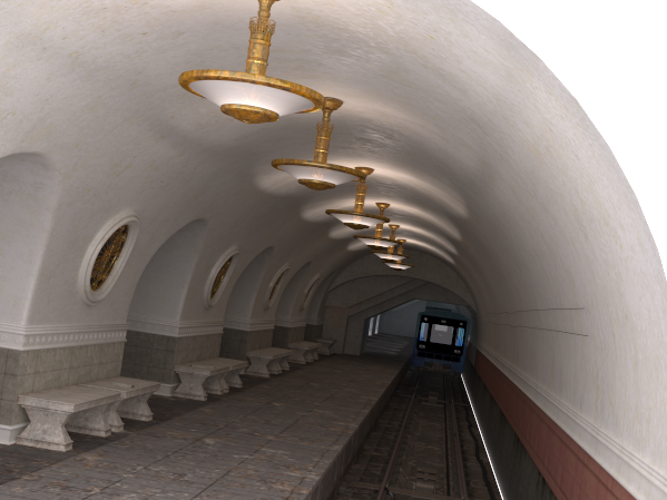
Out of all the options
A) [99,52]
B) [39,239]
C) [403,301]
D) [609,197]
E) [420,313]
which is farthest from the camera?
[420,313]

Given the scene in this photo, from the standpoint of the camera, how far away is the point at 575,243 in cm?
791

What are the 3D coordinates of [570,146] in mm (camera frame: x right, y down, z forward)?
(1483, -646, 6194)

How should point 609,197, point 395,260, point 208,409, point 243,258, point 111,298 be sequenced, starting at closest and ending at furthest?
point 609,197 → point 111,298 → point 208,409 → point 243,258 → point 395,260

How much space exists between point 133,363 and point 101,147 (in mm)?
7157

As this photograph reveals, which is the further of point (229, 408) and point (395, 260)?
point (395, 260)

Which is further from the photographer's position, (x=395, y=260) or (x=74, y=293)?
(x=395, y=260)

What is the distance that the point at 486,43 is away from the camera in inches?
238

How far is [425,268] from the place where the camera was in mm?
34219

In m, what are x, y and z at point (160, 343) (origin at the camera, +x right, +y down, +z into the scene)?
(-2.82, 1.53, 16.11)

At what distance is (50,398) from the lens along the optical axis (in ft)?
33.8

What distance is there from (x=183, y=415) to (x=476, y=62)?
28.8ft

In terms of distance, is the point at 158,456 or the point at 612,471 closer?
the point at 612,471

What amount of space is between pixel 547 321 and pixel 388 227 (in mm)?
14300

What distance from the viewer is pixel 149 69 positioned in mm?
8519

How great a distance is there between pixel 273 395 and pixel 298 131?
7.37 metres

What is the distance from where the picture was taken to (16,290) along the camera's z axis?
1017 cm

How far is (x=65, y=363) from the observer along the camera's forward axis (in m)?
11.4

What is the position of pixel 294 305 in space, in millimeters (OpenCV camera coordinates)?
(-1112, 1593, 28167)

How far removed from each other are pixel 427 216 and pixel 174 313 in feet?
20.6

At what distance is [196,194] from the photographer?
13.4 metres

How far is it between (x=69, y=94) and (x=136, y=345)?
8.53 m

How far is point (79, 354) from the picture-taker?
38.7 feet
